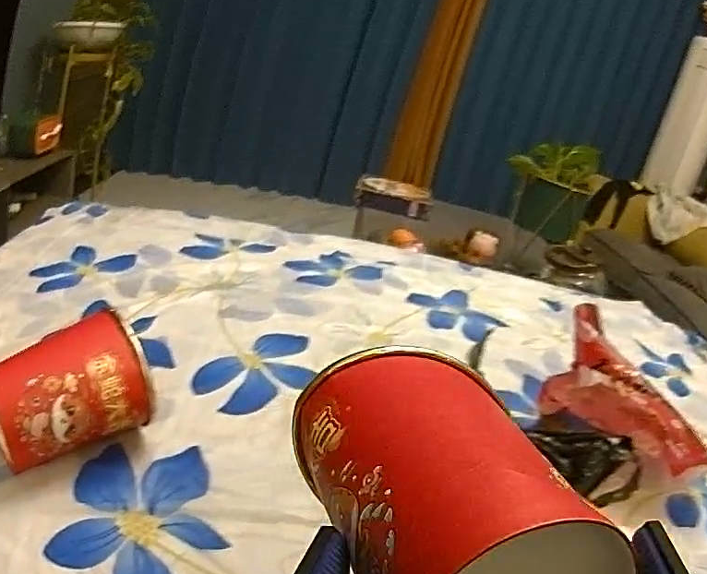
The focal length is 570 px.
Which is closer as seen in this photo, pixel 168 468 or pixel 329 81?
pixel 168 468

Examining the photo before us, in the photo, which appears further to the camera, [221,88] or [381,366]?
[221,88]

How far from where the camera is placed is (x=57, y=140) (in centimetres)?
181.9

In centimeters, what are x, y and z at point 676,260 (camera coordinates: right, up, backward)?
(144.5, 16.9, -227.3)

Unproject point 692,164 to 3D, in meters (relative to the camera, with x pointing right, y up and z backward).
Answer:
(1.904, 0.805, -2.818)

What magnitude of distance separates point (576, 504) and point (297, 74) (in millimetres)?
3167

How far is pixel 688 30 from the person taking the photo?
2795 millimetres

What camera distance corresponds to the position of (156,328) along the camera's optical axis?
0.387 meters

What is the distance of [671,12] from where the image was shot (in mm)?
2764

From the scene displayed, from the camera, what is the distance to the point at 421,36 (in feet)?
9.554

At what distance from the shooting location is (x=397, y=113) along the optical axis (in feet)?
10.079

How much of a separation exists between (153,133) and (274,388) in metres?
3.110

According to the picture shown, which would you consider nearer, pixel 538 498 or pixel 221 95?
pixel 538 498

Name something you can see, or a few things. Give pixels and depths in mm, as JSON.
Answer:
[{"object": "red cup", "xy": [461, 521], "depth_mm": 86}]

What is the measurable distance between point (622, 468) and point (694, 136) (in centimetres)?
321.6

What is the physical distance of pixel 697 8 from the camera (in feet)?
8.971

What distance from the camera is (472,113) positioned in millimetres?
3077

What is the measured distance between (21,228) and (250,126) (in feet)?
5.551
